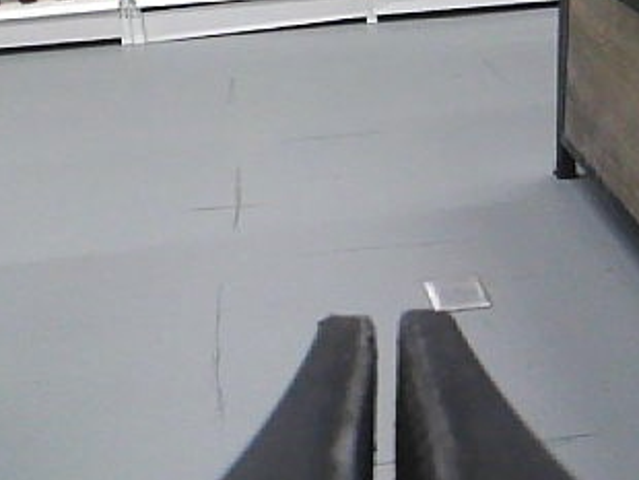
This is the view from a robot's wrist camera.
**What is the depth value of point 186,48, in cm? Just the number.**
385.0

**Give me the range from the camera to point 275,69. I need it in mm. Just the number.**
3534

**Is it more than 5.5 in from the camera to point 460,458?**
No

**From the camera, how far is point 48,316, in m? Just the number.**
2.123

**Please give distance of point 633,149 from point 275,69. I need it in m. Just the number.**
1.798

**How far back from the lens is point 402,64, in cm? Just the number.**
348.1

